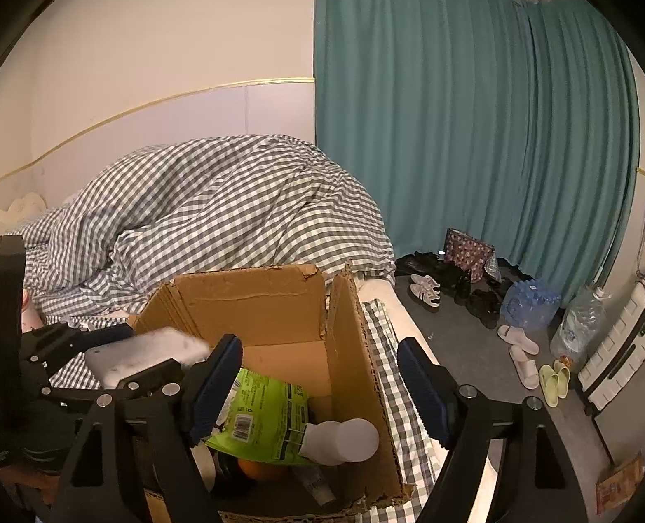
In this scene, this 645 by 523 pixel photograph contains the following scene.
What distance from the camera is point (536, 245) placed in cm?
144.2

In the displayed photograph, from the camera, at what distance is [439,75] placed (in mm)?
1077

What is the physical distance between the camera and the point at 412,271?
1.612 m

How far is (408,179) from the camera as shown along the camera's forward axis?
1.419 metres

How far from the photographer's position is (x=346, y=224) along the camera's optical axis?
498 mm

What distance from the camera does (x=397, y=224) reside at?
1.563m

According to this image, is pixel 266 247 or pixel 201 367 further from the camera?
pixel 266 247

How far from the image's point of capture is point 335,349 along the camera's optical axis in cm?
32.6

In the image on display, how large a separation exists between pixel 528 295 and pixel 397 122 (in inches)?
48.17

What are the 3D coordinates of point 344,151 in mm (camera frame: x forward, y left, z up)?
(1271, -117, 588)

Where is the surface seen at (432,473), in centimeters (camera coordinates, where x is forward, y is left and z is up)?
(18.8, -12.5, -23.5)

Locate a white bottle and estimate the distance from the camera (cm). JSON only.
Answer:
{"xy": [341, 442], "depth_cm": 13.7}

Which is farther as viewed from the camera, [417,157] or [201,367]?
[417,157]

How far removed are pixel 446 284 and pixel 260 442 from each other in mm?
1529

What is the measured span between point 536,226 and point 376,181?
132.2 cm

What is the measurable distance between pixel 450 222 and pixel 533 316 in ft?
2.845

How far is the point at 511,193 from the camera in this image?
1.474m
